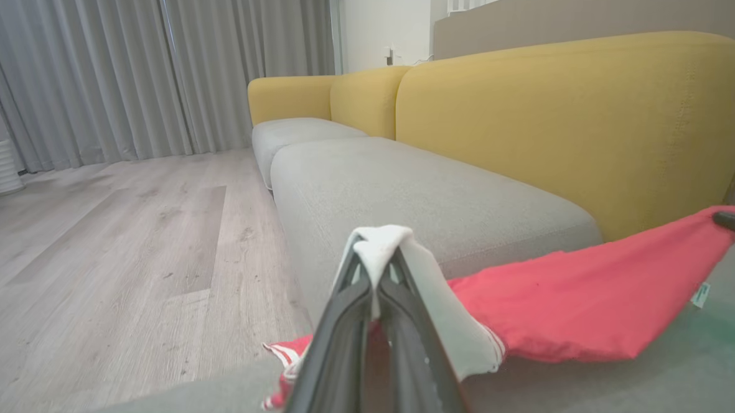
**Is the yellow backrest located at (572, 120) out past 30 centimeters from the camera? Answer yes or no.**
yes

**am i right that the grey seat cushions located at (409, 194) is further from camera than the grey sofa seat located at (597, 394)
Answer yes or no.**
yes

